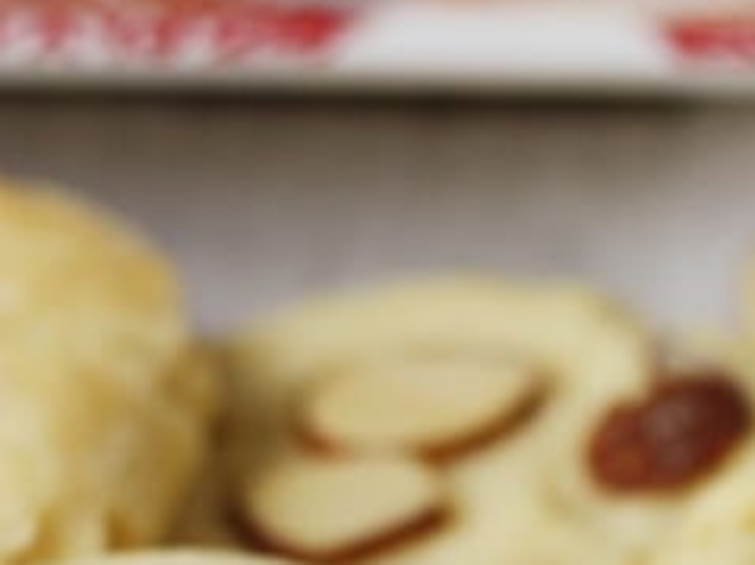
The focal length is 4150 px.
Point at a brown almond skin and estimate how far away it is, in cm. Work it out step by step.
Position in the image: (671, 434)
Opposite edges: (592, 471), (747, 396)
Size in pixels = √((747 - 592)² + (471 - 396)²) = 172 px
Actual size ≈ 1.2 cm
Distance from the camera = focal length · actual size / size in pixels = 4150 · 1.2 / 172 = 29.0 cm
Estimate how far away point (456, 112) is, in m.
0.372
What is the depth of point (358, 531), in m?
0.290
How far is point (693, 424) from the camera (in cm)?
29.9
